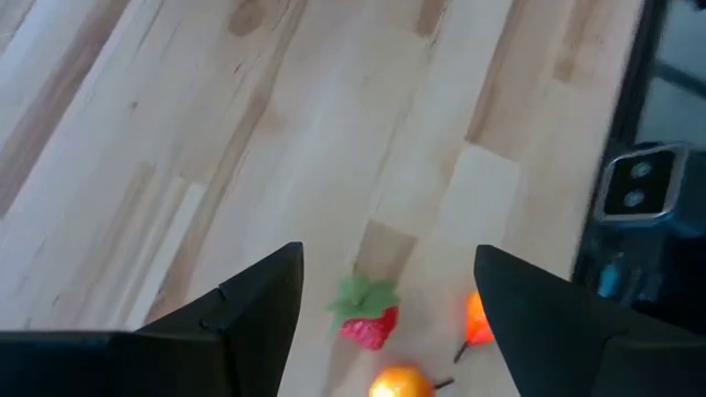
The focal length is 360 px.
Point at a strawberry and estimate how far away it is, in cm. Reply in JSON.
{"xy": [366, 310], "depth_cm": 18.5}
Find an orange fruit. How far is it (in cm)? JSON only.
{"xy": [391, 381], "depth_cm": 18.6}
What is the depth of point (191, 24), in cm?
21.4
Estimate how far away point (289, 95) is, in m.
0.217
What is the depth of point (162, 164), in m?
0.201
